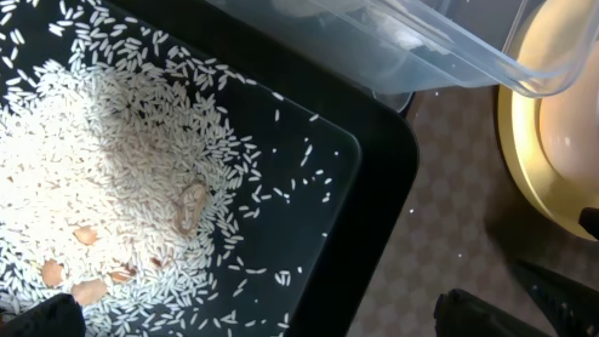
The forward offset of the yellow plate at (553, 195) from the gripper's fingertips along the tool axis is 16.7 centimeters.
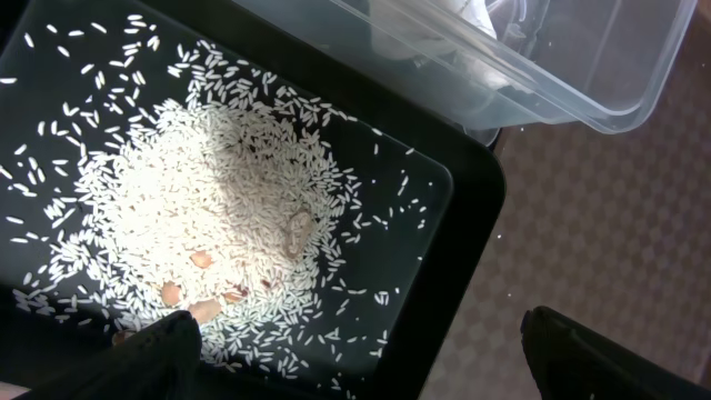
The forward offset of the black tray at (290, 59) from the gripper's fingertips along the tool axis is 13.3 centimeters.
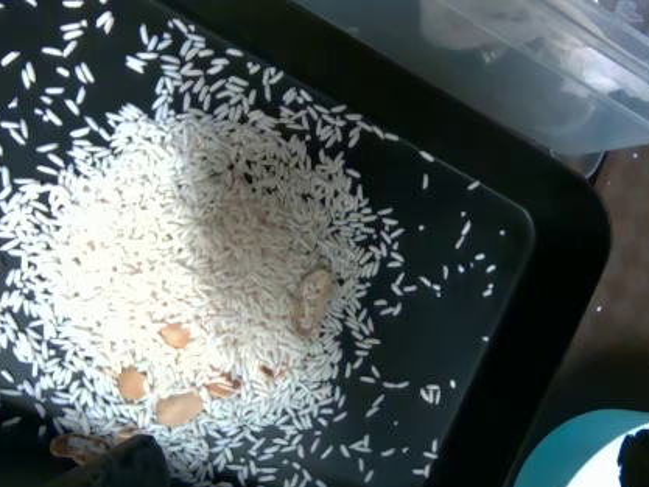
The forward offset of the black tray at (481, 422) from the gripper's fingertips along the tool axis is 10.1 centimeters.
